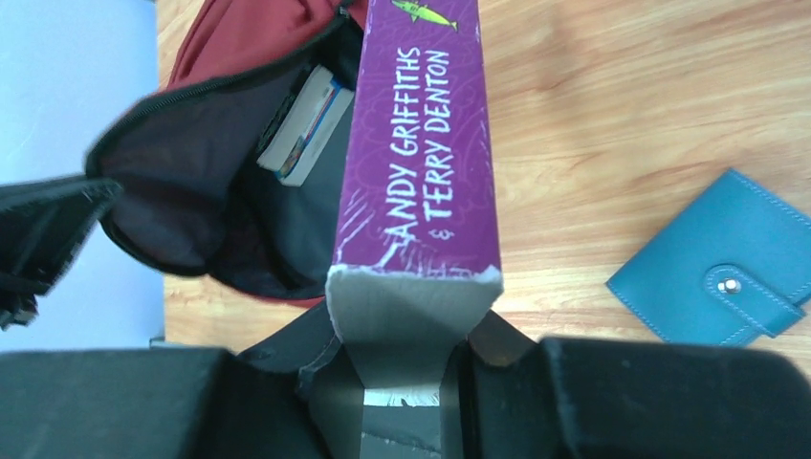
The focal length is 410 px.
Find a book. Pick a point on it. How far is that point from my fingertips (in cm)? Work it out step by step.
Where the fingertips would meet: at (384, 277), depth ≈ 14.9 cm
Book: at (305, 125), depth ≈ 41.1 cm
Ahead = object depth - fingertip depth = 41.1 - 14.9 = 26.2 cm
Right of the fingertips ≈ -9.0 cm
Down from the fingertips ≈ -12.0 cm
Straight-line distance = sqrt(ahead^2 + right^2 + down^2) = sqrt(26.2^2 + (-9.0)^2 + (-12.0)^2) = 30.2 cm
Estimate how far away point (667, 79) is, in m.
0.28
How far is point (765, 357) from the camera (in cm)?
3.4
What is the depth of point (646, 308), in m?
0.27
